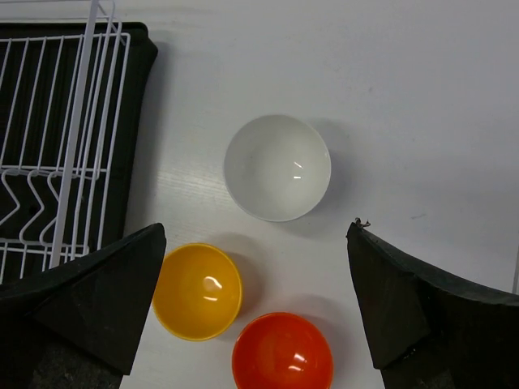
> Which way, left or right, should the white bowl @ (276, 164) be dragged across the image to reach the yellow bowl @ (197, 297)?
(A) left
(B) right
(A)
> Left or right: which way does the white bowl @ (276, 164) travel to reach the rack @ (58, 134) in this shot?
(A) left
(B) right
(A)
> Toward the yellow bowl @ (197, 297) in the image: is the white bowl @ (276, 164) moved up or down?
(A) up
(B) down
(B)
